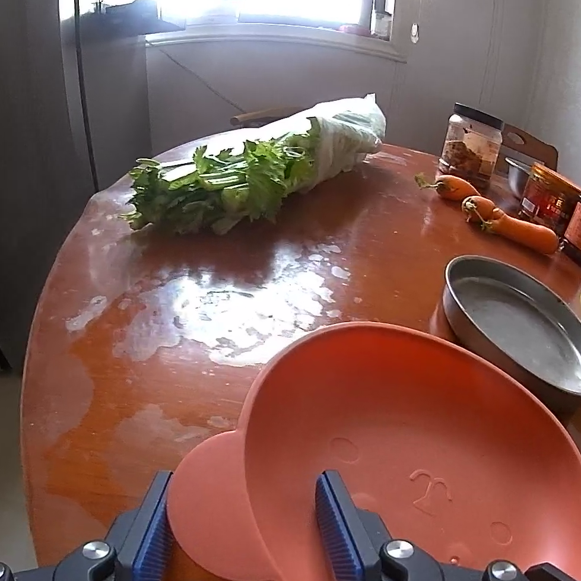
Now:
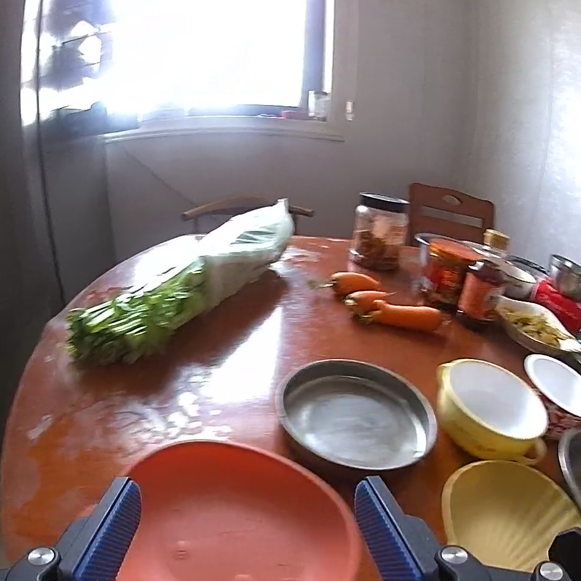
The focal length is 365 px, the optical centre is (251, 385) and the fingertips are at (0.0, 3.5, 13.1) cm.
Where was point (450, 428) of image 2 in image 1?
out of view
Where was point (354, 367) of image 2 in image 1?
[505, 271]
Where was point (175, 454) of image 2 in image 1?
[343, 343]
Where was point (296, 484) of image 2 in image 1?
[510, 404]
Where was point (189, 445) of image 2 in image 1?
[361, 330]
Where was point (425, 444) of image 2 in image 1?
out of view
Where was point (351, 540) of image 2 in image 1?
out of view
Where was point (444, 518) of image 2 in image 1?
out of view
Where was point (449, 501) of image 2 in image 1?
out of view
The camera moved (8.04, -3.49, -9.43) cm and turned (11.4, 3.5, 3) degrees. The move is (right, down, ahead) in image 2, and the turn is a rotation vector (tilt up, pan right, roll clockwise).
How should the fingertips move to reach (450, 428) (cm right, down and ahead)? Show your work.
In image 1: out of view, so can't triangulate
Depth ~ 28.1 cm
Right of the camera ~ 17.3 cm
Down from the camera ~ 3.8 cm
Offset = (right, down, depth) - fingertips = (17.3, 3.8, 28.1) - (0.0, 3.5, 13.1) = (17.3, 0.3, 15.0) cm
Would the fingertips close on that exact spot? no
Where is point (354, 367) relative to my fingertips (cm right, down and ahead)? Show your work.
In image 1: (505, 271)
Lens distortion: too large to triangulate
Depth ~ 34.6 cm
Right of the camera ~ 10.0 cm
Down from the camera ~ -1.7 cm
Offset = (right, down, depth) - fingertips = (10.0, -1.7, 34.6) - (0.0, 3.5, 13.1) = (10.0, -5.2, 21.5) cm
Would the fingertips close on that exact spot? no
